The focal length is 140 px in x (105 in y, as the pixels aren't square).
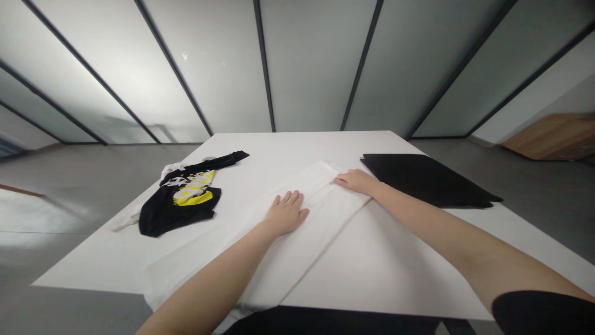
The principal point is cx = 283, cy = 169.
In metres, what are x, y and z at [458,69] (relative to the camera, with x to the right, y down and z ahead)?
(1.759, -1.330, 1.455)

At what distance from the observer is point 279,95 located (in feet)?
6.087

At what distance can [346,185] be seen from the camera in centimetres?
51.4

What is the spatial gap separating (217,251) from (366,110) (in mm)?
2401

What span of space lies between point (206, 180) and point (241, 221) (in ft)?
0.935

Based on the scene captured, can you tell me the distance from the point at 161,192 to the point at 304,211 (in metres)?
0.499

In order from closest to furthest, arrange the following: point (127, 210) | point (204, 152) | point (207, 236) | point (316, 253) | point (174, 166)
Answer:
point (316, 253), point (207, 236), point (127, 210), point (174, 166), point (204, 152)

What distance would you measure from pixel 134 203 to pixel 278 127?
2023 millimetres

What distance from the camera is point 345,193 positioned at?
499mm

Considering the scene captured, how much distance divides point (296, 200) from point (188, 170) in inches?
18.82

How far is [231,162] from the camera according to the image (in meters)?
0.691

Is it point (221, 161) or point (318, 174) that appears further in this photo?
point (221, 161)

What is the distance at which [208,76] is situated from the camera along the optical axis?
1.797m

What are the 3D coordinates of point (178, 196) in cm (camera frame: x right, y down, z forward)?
(-36.5, 12.5, 49.4)

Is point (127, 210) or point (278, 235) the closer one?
point (278, 235)

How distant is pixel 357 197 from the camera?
481 mm

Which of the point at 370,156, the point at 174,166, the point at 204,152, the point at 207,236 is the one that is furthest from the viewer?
the point at 204,152

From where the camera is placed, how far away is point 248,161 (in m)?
0.719

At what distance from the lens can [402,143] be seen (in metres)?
0.795

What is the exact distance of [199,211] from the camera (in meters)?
0.461

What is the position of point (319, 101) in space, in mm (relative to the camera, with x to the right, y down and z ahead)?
(448, -1161, 1885)

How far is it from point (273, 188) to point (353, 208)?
276mm

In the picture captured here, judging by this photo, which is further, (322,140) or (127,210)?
(322,140)
